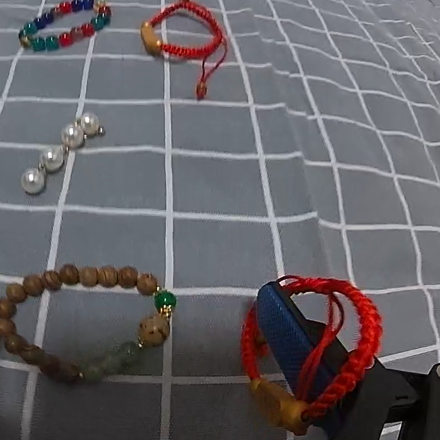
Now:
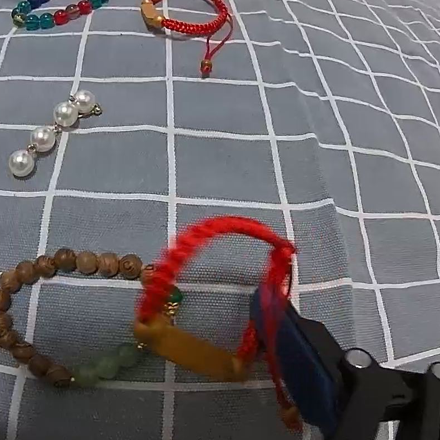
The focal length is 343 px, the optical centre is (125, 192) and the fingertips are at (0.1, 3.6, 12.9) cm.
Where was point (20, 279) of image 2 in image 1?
[26, 290]
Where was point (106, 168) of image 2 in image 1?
[110, 186]
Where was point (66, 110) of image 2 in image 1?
[72, 132]
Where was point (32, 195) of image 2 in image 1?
[43, 210]
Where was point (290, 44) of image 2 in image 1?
[281, 64]
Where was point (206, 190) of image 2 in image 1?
[201, 206]
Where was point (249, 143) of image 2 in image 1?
[240, 161]
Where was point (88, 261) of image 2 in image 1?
[90, 275]
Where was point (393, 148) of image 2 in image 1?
[377, 163]
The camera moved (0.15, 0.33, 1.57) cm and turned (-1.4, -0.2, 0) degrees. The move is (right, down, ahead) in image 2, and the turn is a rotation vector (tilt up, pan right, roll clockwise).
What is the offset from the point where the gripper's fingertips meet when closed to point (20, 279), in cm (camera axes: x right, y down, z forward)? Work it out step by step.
Match in image 1: (26, 290)
Lens distortion: too large to triangulate
Depth by eye ≈ 11.8 cm
Right of the camera ≈ -3.8 cm
Down from the camera ≈ 3.1 cm
From the fingertips = (right, down, depth) − fingertips = (-3.8, 3.1, 11.8) − (0.1, 3.6, 12.9) = (-3.9, -0.5, -1.1) cm
Is that point where the fingertips would close? maybe
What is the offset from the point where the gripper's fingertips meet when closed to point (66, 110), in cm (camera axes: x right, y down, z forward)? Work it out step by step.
Match in image 1: (72, 132)
Lens distortion: too large to triangulate
Depth by eye ≈ 15.5 cm
Right of the camera ≈ -2.8 cm
Down from the camera ≈ -3.8 cm
From the fingertips = (right, down, depth) − fingertips = (-2.8, -3.8, 15.5) − (0.1, 3.6, 12.9) = (-2.9, -7.4, 2.6) cm
Is that point where the fingertips would close? no
